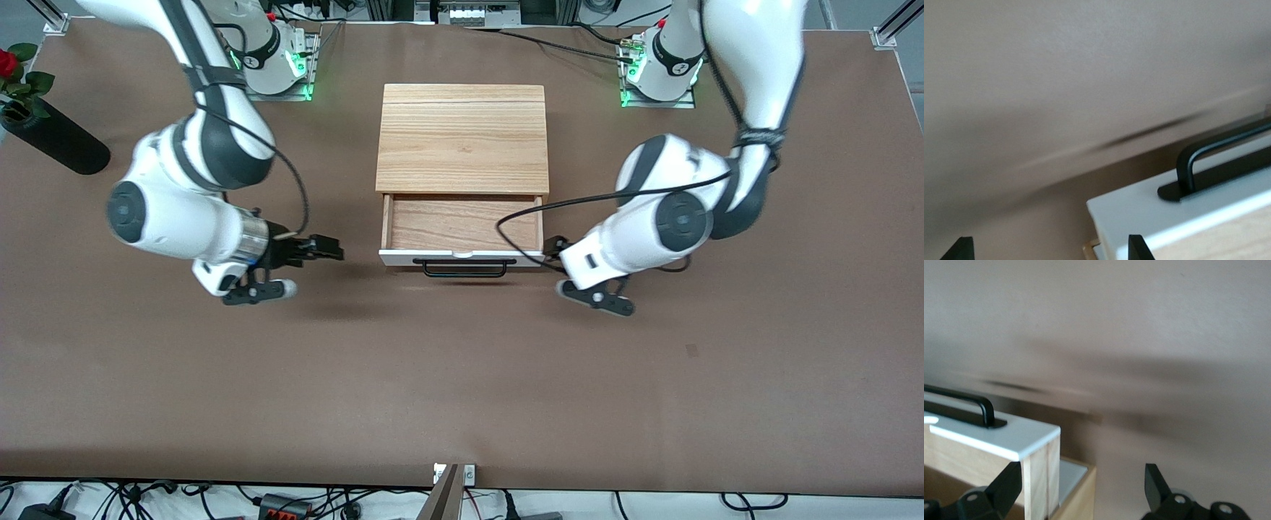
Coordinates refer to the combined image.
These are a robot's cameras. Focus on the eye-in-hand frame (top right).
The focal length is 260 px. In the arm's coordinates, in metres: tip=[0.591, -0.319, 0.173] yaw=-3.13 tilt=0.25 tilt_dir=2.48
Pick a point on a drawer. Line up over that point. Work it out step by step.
Drawer: pixel (1154, 209)
Where the gripper would land: (1033, 158)
Gap right in the picture ≈ 0.088 m
Gap up in the picture ≈ -0.006 m
Picture right, in the arm's axes = (cos(yaw), sin(yaw)) = (cos(-3.13), sin(-3.13)) = (-1.000, -0.012)
Picture up, in the arm's axes = (-sin(yaw), cos(yaw)) = (0.012, -1.000)
Move = gap right × picture right + gap up × picture up = 0.088 × (-1.000, -0.012) + (-0.006) × (0.012, -1.000) = (-0.088, 0.005) m
New position = tip + move = (0.591, -0.319) + (-0.088, 0.005) = (0.503, -0.314) m
Distance to move = √((-0.088)² + 0.005²) = 0.088 m
Lined up already (within 0.02 m)? 0.088 ≥ 0.02, so no
